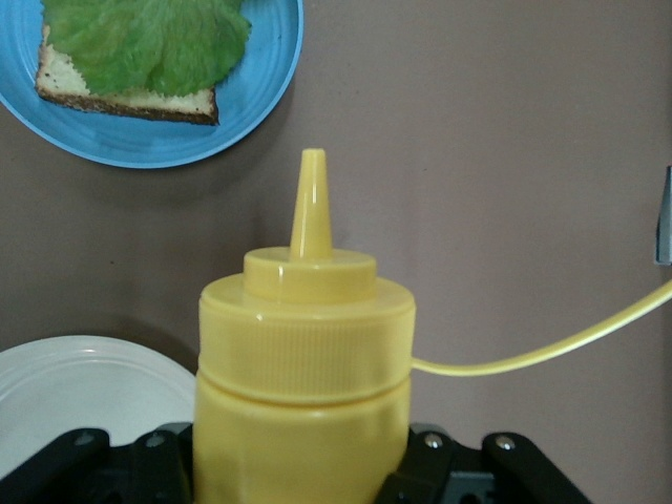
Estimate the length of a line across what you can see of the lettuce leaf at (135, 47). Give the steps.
Physical size ≈ 11.2 cm
Edges: (55, 47), (244, 47)
Apparent size = 244 - 55 = 189 px
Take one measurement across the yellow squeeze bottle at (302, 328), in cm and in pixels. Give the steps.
Physical size ≈ 5.4 cm
Edges: (201, 323), (411, 334)
Apparent size = sqrt((411 - 201)^2 + (334 - 323)^2) = 210 px
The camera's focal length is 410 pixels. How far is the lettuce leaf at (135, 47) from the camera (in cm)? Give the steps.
Distance = focal length * physical size / apparent size = 410 * 11.2 / 189 = 24.3 cm
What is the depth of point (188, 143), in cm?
26.6
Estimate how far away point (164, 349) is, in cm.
27.0
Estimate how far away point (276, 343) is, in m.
0.09
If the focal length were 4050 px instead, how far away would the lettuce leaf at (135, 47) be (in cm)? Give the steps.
Distance = focal length * physical size / apparent size = 4050 * 11.2 / 189 = 240.0 cm
